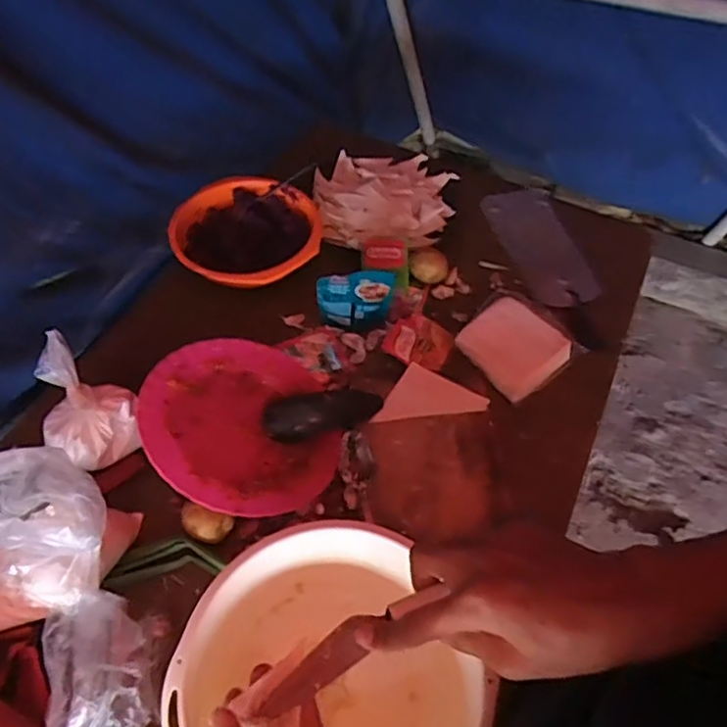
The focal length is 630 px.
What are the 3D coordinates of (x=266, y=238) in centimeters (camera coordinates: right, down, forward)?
(-13.7, -17.5, 88.4)

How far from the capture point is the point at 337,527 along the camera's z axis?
0.572 m

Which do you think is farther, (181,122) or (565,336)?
(181,122)

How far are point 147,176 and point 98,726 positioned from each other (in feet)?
2.895

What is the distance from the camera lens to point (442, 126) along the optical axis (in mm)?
1952

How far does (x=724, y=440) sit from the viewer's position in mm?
1691

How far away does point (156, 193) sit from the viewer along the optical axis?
1.139 m

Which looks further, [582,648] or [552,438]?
[552,438]

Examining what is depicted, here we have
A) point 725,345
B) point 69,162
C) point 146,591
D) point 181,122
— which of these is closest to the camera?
point 146,591

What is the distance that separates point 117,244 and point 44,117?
250 mm

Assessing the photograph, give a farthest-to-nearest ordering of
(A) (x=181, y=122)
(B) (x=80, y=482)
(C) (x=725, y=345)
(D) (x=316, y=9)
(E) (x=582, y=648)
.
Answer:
(C) (x=725, y=345) → (D) (x=316, y=9) → (A) (x=181, y=122) → (B) (x=80, y=482) → (E) (x=582, y=648)

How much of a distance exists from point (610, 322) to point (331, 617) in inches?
20.74

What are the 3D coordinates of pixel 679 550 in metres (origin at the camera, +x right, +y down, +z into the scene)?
(0.175, 0.103, 0.349)

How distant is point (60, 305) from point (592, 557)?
3.027 ft

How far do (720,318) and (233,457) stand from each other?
5.737ft

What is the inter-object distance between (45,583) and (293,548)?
219 millimetres

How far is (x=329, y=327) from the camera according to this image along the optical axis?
0.826 metres

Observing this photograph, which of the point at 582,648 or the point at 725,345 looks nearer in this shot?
the point at 582,648

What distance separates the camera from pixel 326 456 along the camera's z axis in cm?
71.6

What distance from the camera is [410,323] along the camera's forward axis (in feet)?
2.683

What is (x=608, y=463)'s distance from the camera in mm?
1619

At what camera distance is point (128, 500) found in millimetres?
680

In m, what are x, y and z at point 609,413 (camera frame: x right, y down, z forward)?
(0.669, 0.137, 1.712)
